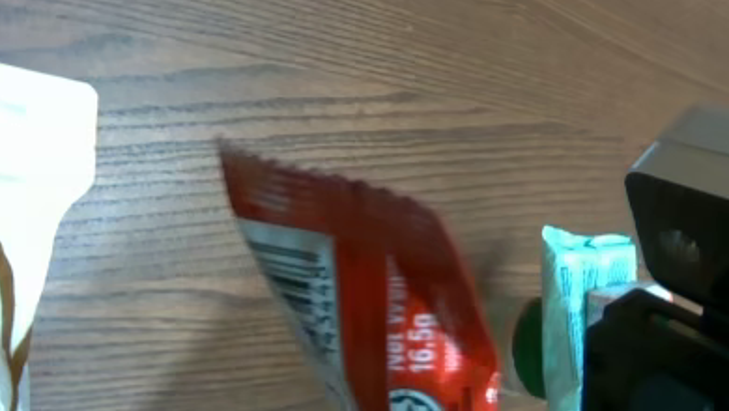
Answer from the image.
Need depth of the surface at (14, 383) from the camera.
approximately 9.9 inches
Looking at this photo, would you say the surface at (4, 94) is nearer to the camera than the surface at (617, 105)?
yes
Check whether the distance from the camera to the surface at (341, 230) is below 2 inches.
no
